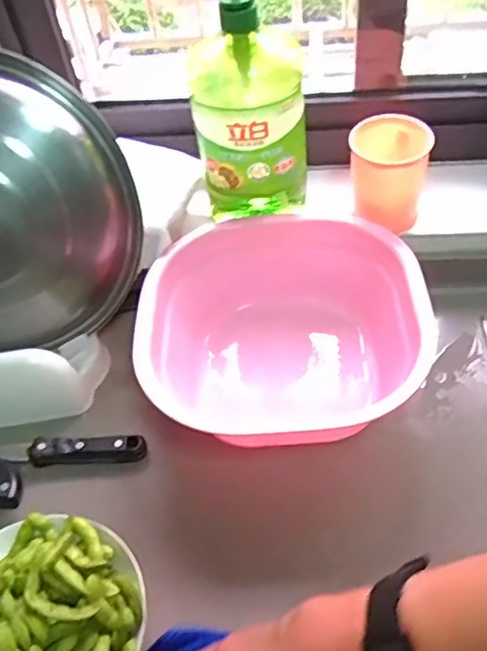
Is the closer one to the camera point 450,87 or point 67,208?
point 67,208

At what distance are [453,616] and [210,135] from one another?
46.2cm

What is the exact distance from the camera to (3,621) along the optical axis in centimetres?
42.3

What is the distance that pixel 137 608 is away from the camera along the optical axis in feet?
1.519

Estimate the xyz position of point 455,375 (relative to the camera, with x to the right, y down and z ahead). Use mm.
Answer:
(219, 52, 609)

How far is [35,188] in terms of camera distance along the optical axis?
56.1 centimetres

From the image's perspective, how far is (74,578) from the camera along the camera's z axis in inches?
17.77

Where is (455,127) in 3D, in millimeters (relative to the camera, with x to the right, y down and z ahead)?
(253, -236, 703)

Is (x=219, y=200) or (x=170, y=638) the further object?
(x=219, y=200)

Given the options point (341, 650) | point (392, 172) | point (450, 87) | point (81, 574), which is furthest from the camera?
point (450, 87)

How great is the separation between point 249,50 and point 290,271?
0.224 m

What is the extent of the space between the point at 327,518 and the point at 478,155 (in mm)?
470

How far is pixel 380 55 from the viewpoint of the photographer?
0.688m

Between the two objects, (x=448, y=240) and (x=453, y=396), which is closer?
(x=453, y=396)

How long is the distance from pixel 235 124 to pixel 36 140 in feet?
0.600

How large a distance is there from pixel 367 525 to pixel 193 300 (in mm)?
285

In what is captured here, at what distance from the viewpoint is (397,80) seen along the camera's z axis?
706 millimetres

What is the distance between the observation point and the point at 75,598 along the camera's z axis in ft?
1.489

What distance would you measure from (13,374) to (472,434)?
0.445m

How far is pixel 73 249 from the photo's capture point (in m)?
0.617

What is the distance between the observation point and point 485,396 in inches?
23.29

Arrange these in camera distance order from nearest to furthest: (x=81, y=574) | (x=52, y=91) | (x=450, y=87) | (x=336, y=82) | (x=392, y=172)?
(x=81, y=574) < (x=52, y=91) < (x=392, y=172) < (x=450, y=87) < (x=336, y=82)

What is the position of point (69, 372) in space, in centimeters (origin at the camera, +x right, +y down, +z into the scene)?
(-17.3, 4.6, 60.5)
